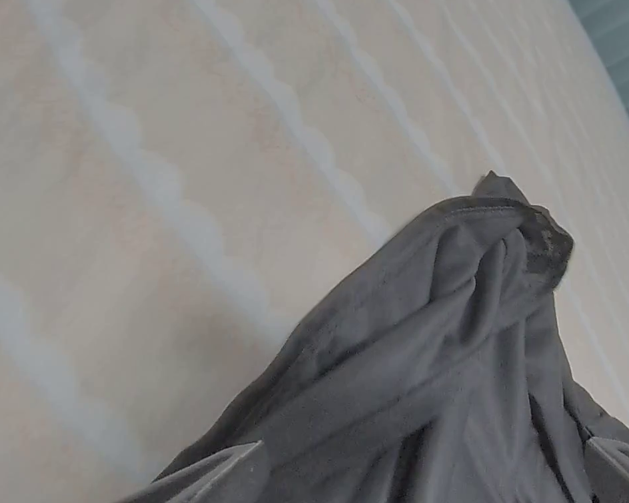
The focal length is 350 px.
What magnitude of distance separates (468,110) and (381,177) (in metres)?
0.13

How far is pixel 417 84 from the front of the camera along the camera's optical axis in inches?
9.12

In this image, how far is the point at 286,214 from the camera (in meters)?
0.16

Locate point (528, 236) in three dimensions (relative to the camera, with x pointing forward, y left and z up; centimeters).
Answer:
(22.0, -15.3, 1.3)

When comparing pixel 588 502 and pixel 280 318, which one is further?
pixel 588 502

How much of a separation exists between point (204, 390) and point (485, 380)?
0.16m

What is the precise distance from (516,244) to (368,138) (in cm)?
12.7

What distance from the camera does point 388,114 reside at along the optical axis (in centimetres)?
20.9

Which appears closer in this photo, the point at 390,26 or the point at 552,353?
the point at 552,353

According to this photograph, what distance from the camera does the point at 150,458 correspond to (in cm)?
11.4

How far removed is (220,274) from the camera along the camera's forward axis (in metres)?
0.14

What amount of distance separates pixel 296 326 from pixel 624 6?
60.03 inches

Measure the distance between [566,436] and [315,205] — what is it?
26.3cm

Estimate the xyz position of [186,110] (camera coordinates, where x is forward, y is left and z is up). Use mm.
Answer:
(154, 60, 62)

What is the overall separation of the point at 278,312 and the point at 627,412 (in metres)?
0.46

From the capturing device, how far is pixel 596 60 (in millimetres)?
677

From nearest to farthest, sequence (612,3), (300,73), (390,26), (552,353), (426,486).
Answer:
(426,486), (300,73), (552,353), (390,26), (612,3)

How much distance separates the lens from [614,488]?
0.163 feet

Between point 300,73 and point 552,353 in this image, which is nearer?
point 300,73

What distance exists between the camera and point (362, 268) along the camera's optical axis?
172mm

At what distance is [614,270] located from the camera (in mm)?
350

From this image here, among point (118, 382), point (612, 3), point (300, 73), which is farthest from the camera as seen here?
point (612, 3)

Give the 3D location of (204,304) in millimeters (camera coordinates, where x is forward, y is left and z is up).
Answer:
(138, 44, -20)
